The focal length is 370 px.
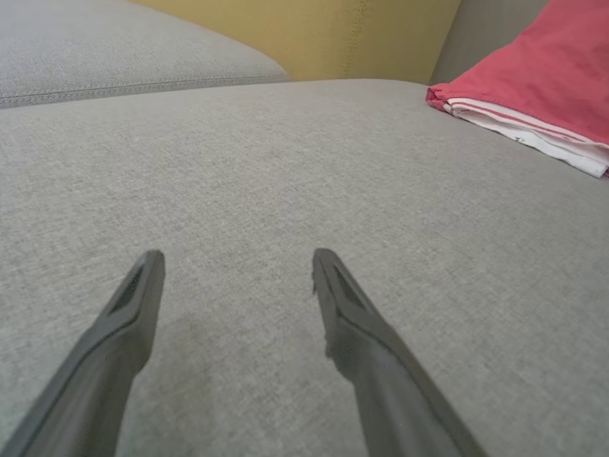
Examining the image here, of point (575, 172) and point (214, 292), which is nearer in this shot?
point (214, 292)

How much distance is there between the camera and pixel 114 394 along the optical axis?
0.06 metres

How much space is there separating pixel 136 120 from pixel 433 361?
0.20 m

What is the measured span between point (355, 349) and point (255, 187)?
0.11m

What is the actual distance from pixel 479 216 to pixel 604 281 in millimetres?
59

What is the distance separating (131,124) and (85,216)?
0.328ft

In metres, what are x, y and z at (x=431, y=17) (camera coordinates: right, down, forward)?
(0.225, -0.381, 0.715)

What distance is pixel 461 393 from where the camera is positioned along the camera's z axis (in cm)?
11.6

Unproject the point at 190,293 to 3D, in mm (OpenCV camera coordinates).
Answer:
(-36, 21, 115)

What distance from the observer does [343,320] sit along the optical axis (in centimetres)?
8.5

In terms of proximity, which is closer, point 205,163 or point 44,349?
point 44,349

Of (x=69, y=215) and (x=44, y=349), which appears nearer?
(x=44, y=349)

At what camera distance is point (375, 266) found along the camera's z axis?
150 millimetres

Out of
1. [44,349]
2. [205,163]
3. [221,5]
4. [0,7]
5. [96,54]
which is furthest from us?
[221,5]

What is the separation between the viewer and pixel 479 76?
0.40m

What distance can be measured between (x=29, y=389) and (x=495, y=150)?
32.2cm

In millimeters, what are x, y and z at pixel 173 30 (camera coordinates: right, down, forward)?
(-219, -334, 600)

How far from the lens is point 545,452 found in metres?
0.11

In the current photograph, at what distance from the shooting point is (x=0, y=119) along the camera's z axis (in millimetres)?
187

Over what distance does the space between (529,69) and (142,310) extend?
411mm

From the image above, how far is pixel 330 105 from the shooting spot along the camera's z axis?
32.2 cm

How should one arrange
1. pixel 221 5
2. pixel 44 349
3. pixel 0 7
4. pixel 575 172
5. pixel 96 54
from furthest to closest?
pixel 221 5 > pixel 0 7 > pixel 96 54 > pixel 575 172 > pixel 44 349

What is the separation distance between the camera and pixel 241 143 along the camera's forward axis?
213 mm
